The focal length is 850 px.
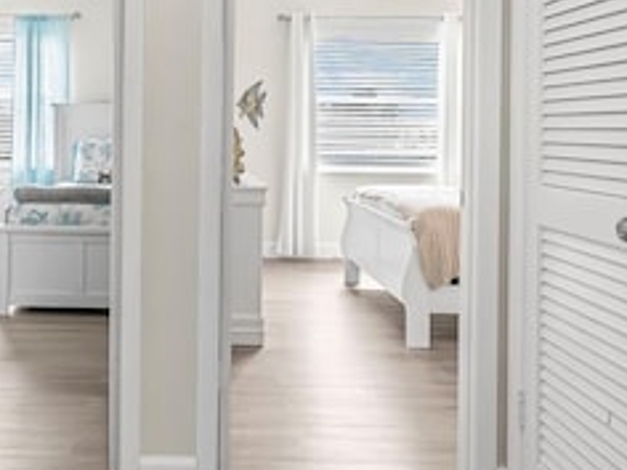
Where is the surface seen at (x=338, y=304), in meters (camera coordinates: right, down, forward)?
(0.14, 0.43, 5.71)

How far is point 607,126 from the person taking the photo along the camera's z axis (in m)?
2.14

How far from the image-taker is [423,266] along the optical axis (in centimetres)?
473

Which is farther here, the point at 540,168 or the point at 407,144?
the point at 407,144

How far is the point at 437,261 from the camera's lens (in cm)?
473

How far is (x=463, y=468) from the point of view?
286 cm

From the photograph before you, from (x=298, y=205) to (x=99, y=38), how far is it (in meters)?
2.31

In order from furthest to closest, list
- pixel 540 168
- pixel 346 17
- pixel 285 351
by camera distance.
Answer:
pixel 346 17 → pixel 285 351 → pixel 540 168

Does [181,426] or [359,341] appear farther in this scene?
[359,341]

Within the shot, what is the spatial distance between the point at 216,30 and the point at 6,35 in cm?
522

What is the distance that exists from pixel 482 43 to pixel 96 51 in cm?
525

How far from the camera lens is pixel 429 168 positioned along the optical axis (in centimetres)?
776

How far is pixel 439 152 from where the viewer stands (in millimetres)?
7734

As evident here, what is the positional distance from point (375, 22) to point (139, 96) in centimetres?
531

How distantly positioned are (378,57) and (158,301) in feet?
17.7

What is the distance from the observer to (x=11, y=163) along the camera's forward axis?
710cm

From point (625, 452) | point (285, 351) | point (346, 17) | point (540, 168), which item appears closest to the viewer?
point (625, 452)

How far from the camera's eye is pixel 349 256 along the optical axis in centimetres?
627

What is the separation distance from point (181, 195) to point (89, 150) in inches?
183

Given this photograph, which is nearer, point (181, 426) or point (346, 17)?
point (181, 426)

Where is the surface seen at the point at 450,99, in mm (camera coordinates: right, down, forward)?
(1163, -1209, 7670)

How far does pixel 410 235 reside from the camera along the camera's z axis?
15.9 ft

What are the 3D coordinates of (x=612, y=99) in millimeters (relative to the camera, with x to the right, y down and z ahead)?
(682, -326, 2109)
